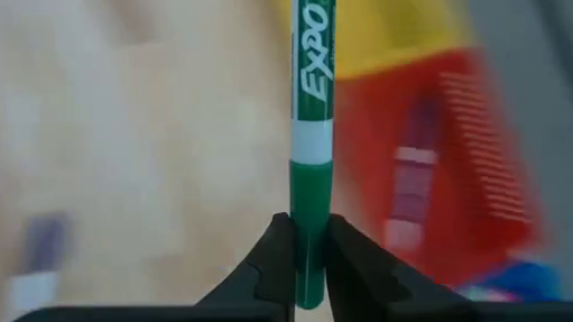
Question: Say how far the green marker at (308, 73) is from point (406, 196). Report lengths in metres.
Answer: 0.237

Question: Estimate the distance that separates point (533, 77) and point (304, 34). Report lengths in metres.
Answer: 0.379

Question: Report the depth value at the green marker at (308, 73). Report lengths in metres.
Answer: 0.086

Question: Estimate the distance from the camera to point (406, 196). Report lengths in metres.
Answer: 0.299

Question: camera to point (378, 237) distance pls
Report lengths in metres.
Answer: 0.289

